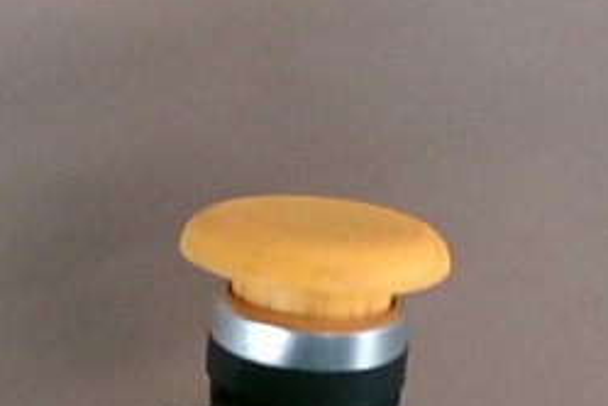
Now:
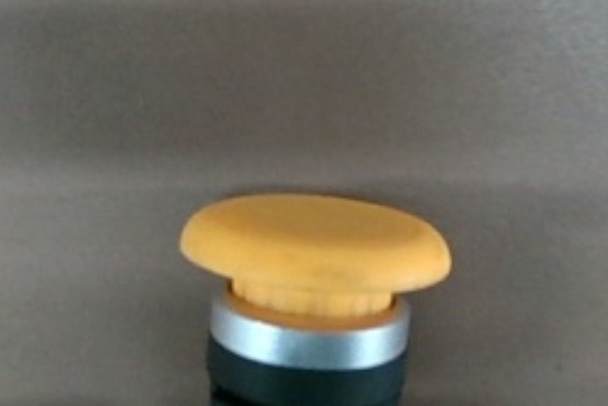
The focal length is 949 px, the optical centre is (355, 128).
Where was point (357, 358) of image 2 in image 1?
moved
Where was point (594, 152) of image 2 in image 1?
out of view
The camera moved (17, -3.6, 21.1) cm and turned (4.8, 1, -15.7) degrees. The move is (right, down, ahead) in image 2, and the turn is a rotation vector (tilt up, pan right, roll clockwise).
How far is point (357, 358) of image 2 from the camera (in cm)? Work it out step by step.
Same point in image 1: it moved, so can't triangulate
Depth ≈ 13.6 cm
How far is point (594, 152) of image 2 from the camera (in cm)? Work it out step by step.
Same point in image 1: out of view, so can't triangulate
Depth ≈ 16.1 cm
